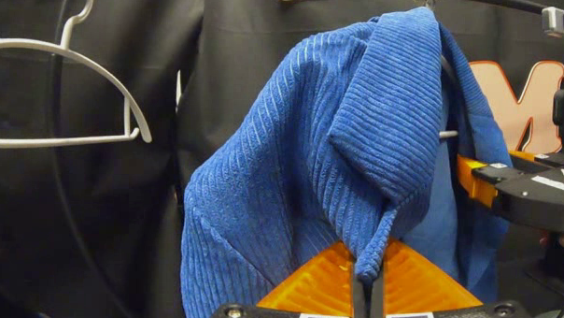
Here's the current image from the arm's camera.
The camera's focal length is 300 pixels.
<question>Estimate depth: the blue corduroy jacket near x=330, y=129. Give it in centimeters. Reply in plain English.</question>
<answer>In camera coordinates, the blue corduroy jacket near x=330, y=129 has a depth of 13.2 centimeters.</answer>
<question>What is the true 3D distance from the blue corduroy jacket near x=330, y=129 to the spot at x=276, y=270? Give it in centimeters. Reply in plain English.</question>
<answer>The blue corduroy jacket near x=330, y=129 and the spot at x=276, y=270 sit about 8.7 centimeters from each other.</answer>
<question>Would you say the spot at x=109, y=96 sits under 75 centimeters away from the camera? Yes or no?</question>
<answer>yes</answer>
